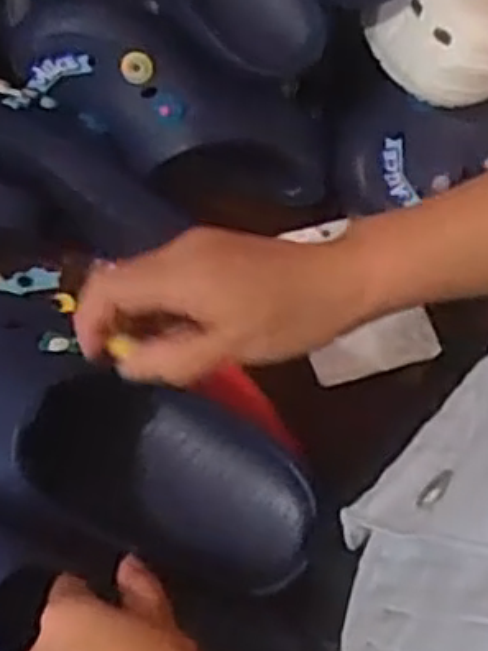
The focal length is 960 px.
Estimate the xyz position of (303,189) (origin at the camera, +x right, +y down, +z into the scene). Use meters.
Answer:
(0.053, -0.121, 0.848)

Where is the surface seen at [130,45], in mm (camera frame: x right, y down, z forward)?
(-89, -222, 750)

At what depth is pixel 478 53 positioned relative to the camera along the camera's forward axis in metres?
0.701

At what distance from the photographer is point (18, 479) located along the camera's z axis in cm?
50.5

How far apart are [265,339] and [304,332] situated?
0.019 m

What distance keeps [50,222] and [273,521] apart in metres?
0.406

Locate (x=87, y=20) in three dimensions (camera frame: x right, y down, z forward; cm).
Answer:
(-12.3, -24.1, 75.1)

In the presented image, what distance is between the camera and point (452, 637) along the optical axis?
245mm

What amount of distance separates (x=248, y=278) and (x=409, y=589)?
0.635 ft

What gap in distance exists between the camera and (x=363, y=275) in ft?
1.470

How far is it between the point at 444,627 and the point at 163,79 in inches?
22.69

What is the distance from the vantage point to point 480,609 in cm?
23.7

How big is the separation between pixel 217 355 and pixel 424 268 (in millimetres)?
104

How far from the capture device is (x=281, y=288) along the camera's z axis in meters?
0.449

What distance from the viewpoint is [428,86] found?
0.730 m

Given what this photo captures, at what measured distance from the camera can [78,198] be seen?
81.3 centimetres

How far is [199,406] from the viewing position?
21.44 inches
